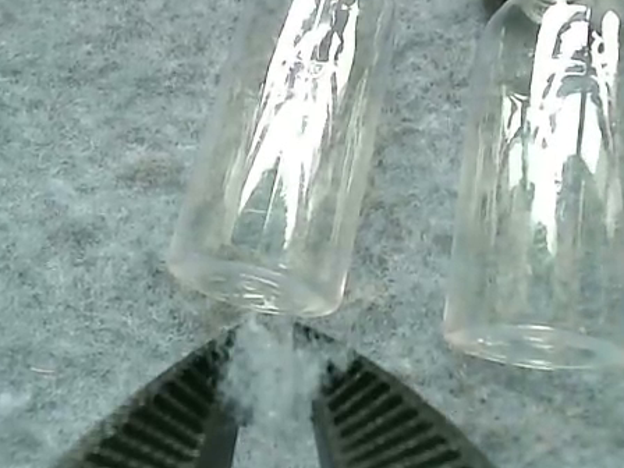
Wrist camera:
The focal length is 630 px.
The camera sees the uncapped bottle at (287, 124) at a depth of 5.8in.
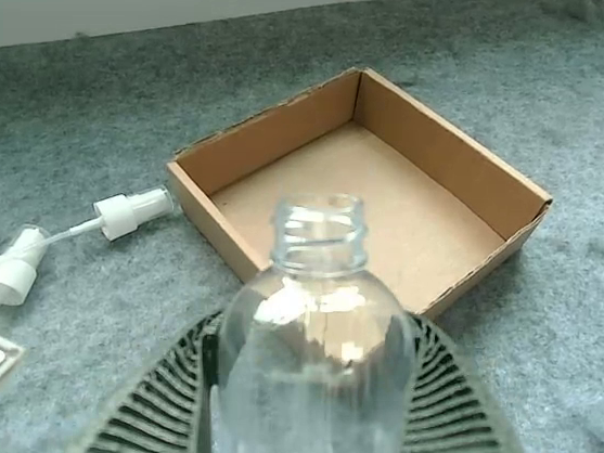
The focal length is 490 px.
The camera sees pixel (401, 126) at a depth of 13.0in.
